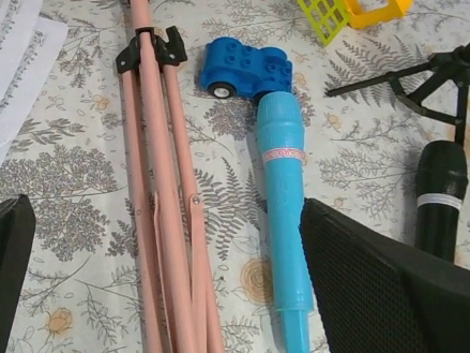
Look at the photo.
The approach-axis offset between the TCP and the black mic @ (441, 178) is 0.171 m.
The approach-axis offset between the TCP and the small black tripod @ (457, 65) is 0.249 m.
The approach-axis offset between the TCP and the small blue toy @ (246, 71) is 0.266 m.
The approach-axis offset between the TCP and the blue mic @ (281, 129) is 0.205 m.
To center on the small blue toy @ (246, 71), the arm must translate right.
Relative to the gripper, the blue mic @ (281, 129) is on the right.
From the hand's current position, the black mic @ (441, 178) is to the right.
Aligning the TCP with the small black tripod @ (457, 65) requires a shift to the right.
